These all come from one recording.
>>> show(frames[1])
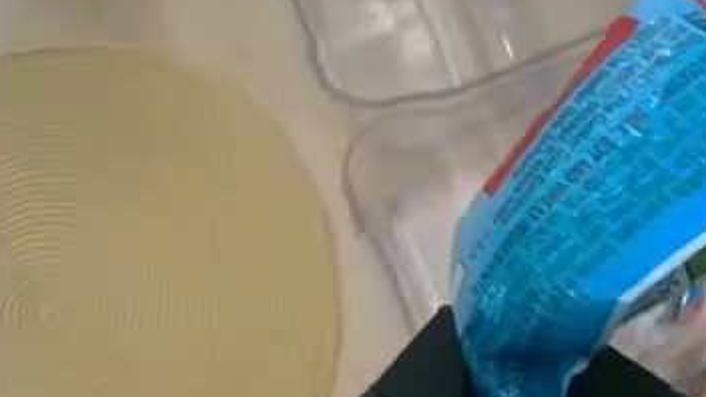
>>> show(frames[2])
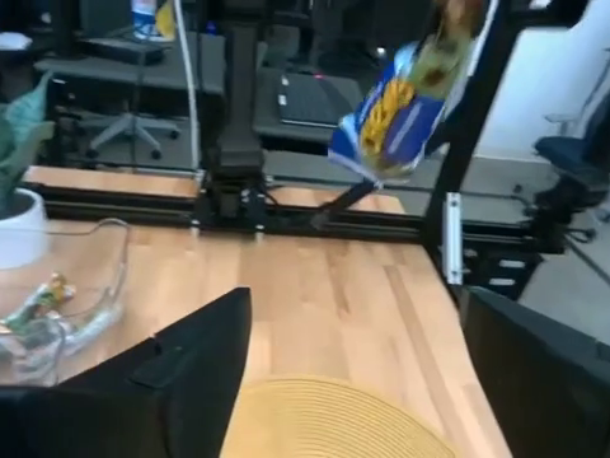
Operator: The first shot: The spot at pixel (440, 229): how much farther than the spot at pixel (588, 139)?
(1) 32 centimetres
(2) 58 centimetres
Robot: (1) 32 centimetres
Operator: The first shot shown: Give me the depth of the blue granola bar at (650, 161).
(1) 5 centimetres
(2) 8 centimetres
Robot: (2) 8 centimetres
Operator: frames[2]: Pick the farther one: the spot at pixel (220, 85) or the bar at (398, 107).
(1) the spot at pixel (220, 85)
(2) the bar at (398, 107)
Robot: (1) the spot at pixel (220, 85)
